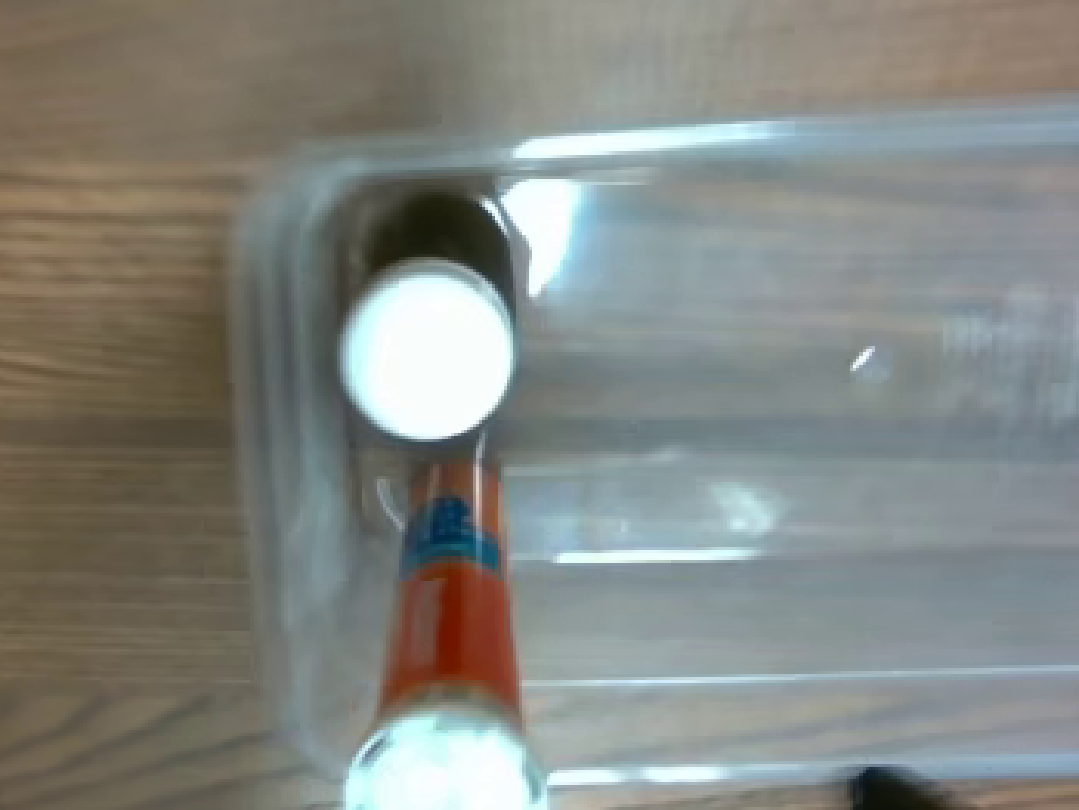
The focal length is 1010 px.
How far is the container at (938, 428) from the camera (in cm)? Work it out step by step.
True span ≈ 19.7 cm
Edge pixels: (806, 122), (822, 774)
Span in the image = sqrt((822 - 806)^2 + (774 - 122)^2) = 652 px
Depth = focal length * true span / span in the image = 1010 * 19.7 / 652 = 30.5 cm
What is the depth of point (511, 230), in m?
0.28
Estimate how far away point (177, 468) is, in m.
0.30
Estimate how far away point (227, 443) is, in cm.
29.3
